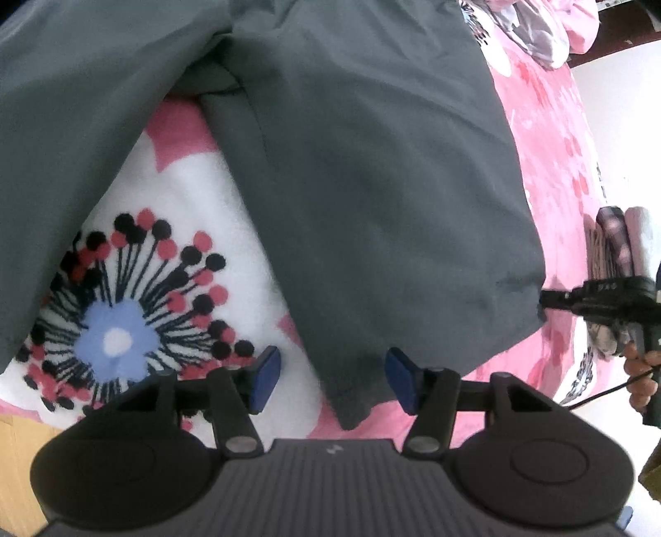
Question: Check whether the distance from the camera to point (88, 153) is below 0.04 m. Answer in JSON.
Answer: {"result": false}

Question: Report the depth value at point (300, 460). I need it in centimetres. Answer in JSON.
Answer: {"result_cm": 5.3}

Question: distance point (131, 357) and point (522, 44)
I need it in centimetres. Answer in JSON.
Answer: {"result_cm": 59.2}

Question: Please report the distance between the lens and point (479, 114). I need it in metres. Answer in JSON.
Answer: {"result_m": 0.212}

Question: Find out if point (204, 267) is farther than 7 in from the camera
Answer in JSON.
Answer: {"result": false}

